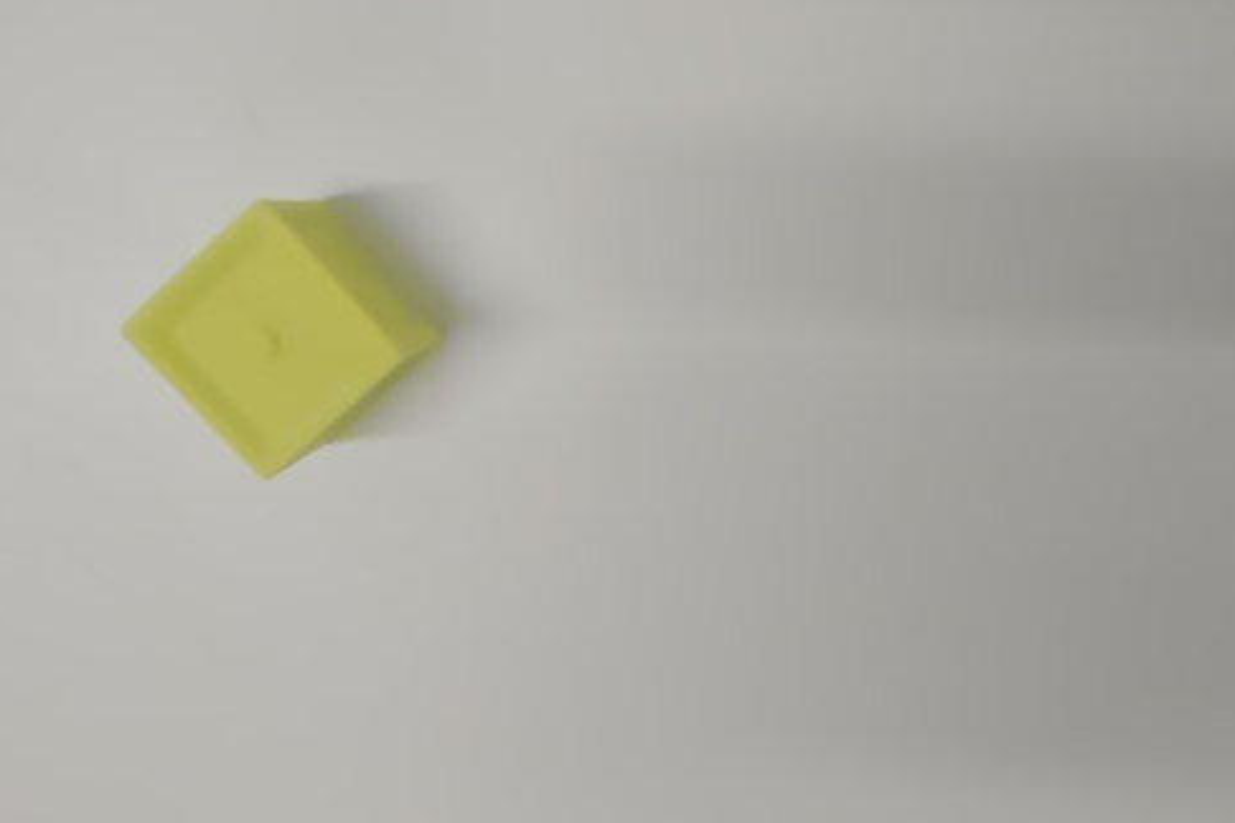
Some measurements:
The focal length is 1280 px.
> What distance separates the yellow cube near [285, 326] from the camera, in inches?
13.7 in, roughly.
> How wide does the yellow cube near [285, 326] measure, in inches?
I'd estimate 2.8 in.
